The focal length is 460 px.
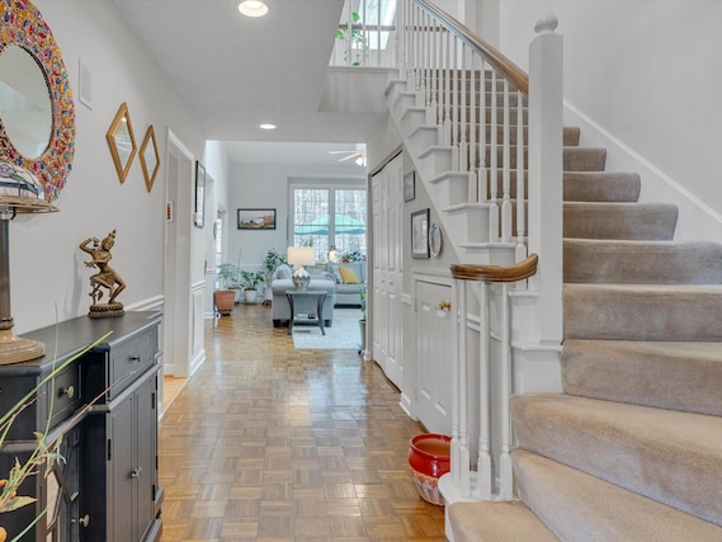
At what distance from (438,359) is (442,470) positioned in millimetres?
766

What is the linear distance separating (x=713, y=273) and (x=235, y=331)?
18.0ft

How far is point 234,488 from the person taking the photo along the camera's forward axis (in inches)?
84.6

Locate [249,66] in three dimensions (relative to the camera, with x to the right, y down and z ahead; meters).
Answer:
(-0.70, -1.27, 2.82)

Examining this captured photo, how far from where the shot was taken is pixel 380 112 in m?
3.73

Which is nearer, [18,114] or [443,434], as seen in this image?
[18,114]

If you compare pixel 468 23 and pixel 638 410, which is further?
pixel 468 23

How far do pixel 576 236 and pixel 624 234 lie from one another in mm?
261

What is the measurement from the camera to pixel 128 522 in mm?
1439

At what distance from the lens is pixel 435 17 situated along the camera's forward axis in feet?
8.53

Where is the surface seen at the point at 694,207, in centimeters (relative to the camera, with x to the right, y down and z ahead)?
(160, -31, 226)

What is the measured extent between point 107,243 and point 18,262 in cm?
41

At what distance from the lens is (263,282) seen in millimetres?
9698

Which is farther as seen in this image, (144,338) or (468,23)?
(468,23)

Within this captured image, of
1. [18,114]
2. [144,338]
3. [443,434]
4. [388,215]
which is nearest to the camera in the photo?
[18,114]

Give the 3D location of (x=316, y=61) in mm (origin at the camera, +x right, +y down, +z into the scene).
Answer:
(-273, -1278, 2785)

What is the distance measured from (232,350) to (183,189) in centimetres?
200

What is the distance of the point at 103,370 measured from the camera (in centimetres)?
125

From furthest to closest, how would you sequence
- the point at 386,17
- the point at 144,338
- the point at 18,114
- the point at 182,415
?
1. the point at 386,17
2. the point at 182,415
3. the point at 144,338
4. the point at 18,114

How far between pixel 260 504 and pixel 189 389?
1879 millimetres

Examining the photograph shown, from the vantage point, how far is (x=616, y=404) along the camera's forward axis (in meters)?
1.54

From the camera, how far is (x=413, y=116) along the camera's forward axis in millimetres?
2918

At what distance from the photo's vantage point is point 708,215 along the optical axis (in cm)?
218
